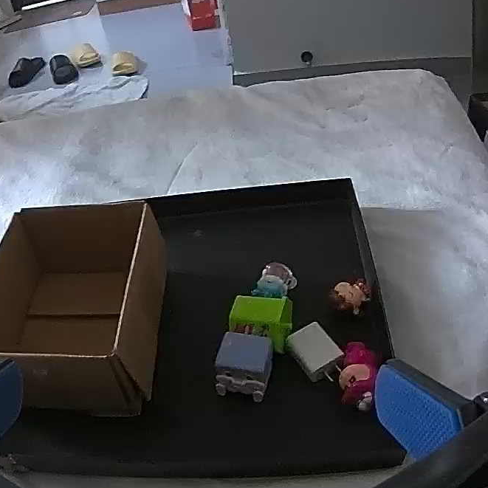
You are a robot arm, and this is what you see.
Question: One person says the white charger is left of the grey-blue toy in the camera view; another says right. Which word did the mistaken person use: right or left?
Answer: Left

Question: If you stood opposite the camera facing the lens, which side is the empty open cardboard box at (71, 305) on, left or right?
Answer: Right

